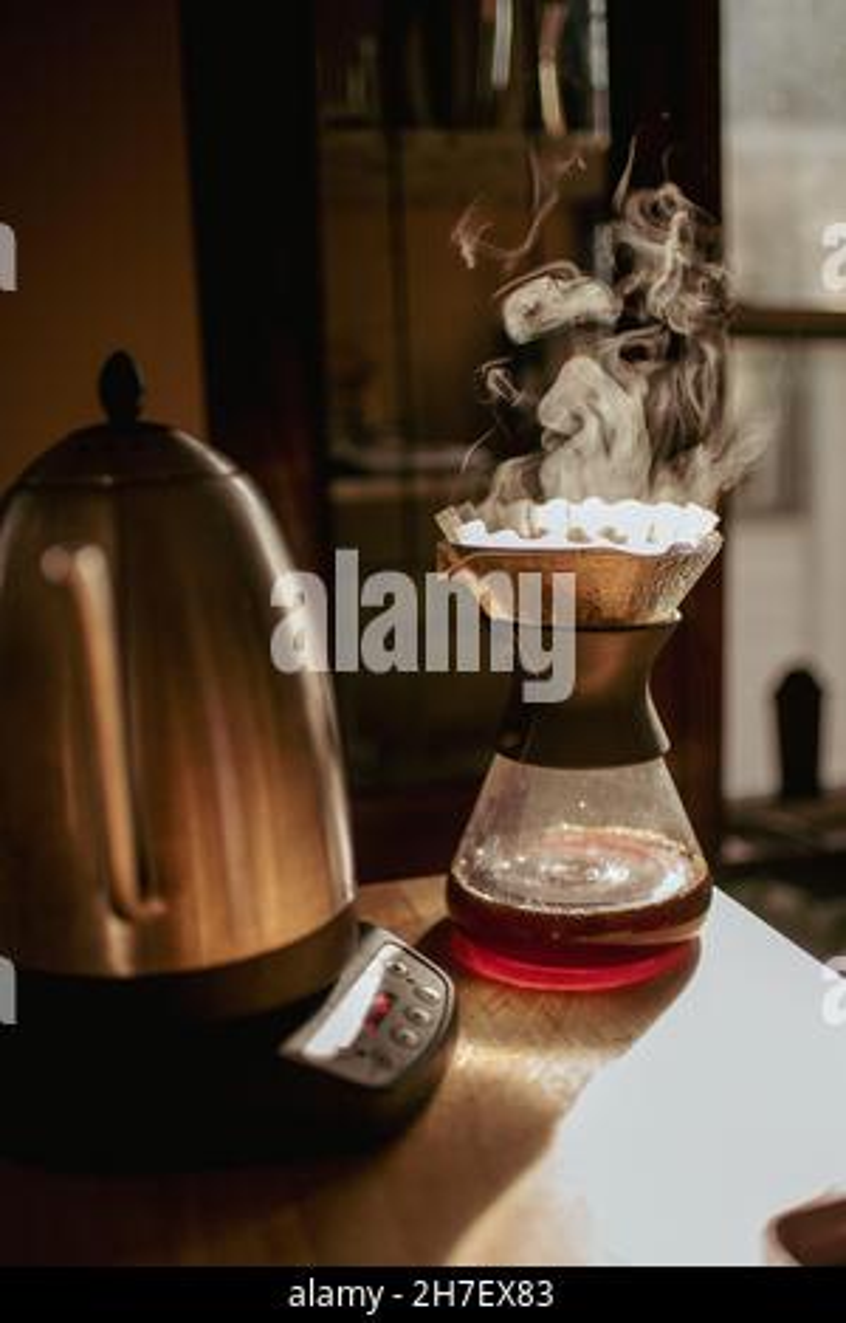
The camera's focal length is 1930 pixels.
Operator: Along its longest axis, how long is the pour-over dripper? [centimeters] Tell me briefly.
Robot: Around 19.9 centimeters long.
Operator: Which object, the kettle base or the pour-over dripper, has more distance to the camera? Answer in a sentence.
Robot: The pour-over dripper is farther.
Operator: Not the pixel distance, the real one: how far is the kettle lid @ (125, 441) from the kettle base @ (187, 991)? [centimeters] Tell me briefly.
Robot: Close to 21.4 centimeters.
